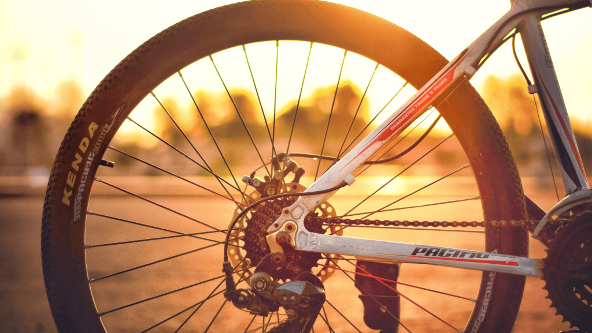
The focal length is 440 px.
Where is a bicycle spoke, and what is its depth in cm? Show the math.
Position in the image: (398, 283)
Endpoints: (318, 264), (475, 300)
Size in the image = √((475 − 318)² + (300 − 264)²) = 161 px
True size ≈ 22.9 cm
Distance from the camera = focal length × true size ÷ size in the image = 440 × 22.9 ÷ 161 = 62.6 cm
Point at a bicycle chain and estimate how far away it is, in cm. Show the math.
Position in the image: (429, 223)
Endpoints: (307, 221), (566, 223)
Size in the image = √((566 − 307)² + (223 − 221)²) = 259 px
True size ≈ 33.7 cm
Distance from the camera = focal length × true size ÷ size in the image = 440 × 33.7 ÷ 259 = 57.3 cm
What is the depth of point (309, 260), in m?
0.581
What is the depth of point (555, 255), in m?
0.535
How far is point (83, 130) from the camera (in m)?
0.548
